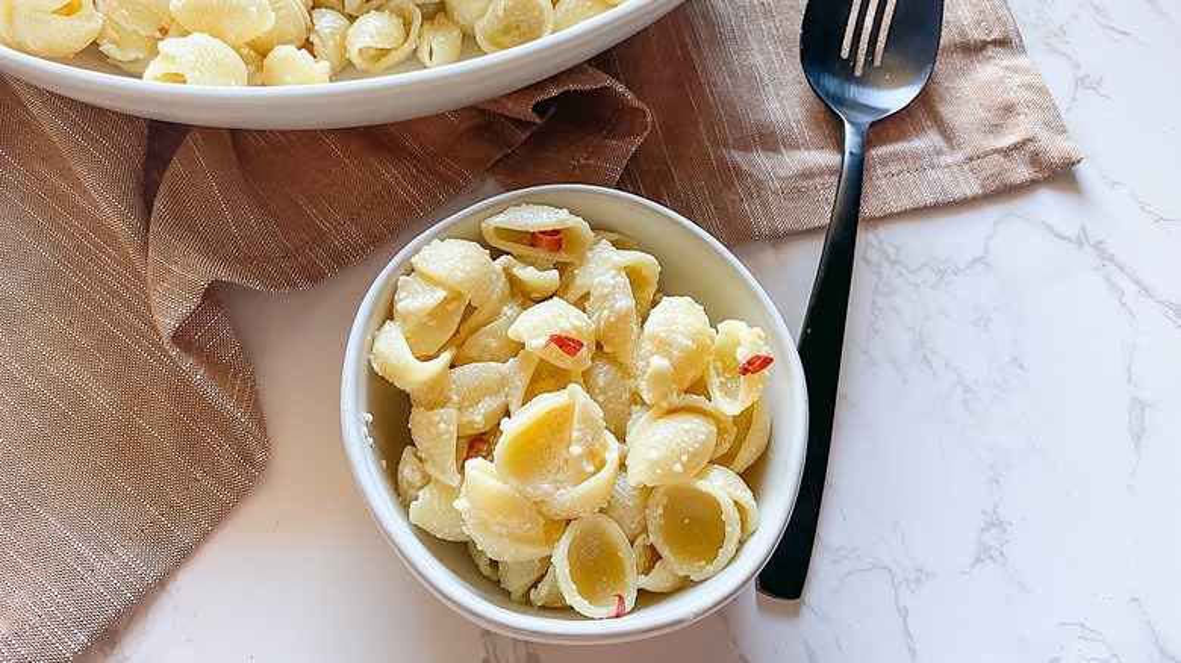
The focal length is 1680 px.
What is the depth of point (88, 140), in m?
0.486
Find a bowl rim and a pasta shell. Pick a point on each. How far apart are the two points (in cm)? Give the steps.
Bowl rim: at (436, 569), depth ≈ 41.4 cm
Pasta shell: at (559, 453), depth ≈ 41.9 cm
Gap across the image ≈ 4.1 cm
Depth gap = 41.9 - 41.4 = 0.5 cm
Straight-line distance = sqrt(gap across the image^2 + depth gap^2) = sqrt(4.1^2 + 0.5^2) = 4.1 cm
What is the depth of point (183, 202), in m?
0.483
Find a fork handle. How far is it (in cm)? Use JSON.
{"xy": [821, 370], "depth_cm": 47.3}
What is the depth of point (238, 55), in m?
0.478
